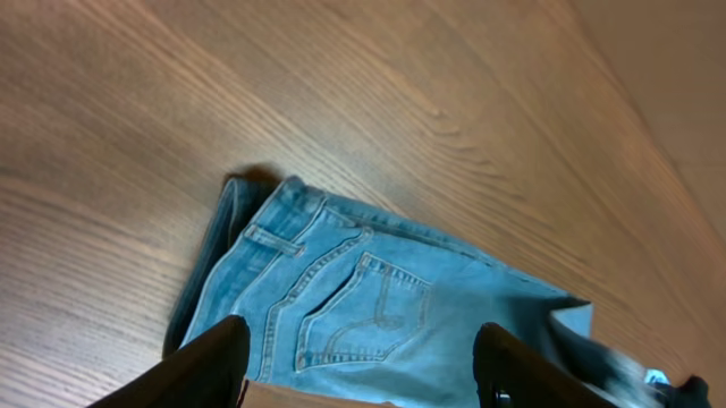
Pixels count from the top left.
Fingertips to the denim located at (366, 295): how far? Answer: Estimated at 327 millimetres.
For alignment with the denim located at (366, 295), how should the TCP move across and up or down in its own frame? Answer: Move 4 millimetres right and 202 millimetres down.
